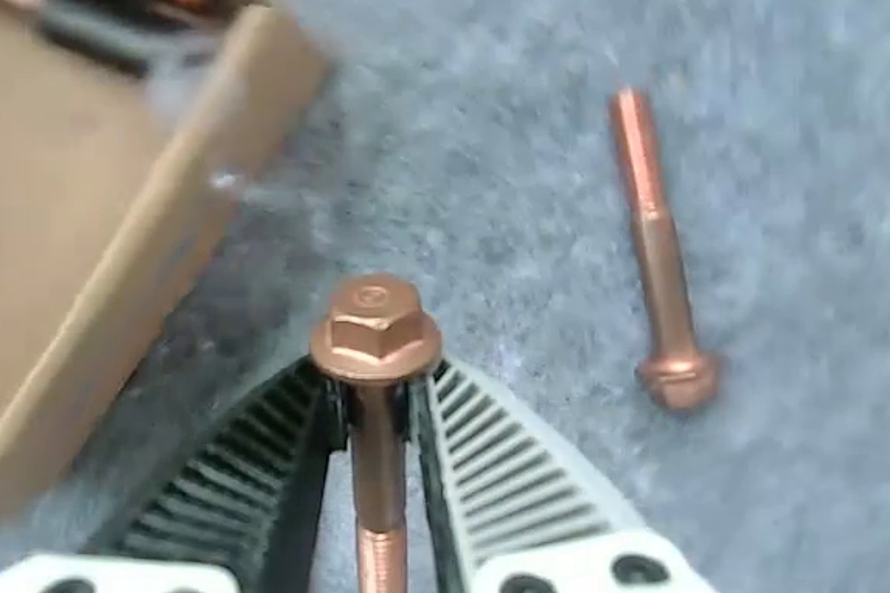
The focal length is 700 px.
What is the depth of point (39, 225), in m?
0.200
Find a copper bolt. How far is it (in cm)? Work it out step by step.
Location: (679, 376)
Edge pixels: (612, 121), (689, 409)
Span in the image = √((689 - 612)² + (409 - 121)²) = 298 px
True span ≈ 7.0 cm
Distance from the camera = focal length · true span / span in the image = 700 · 7.0 / 298 = 16.4 cm
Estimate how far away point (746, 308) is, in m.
0.171
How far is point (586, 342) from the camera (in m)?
0.179
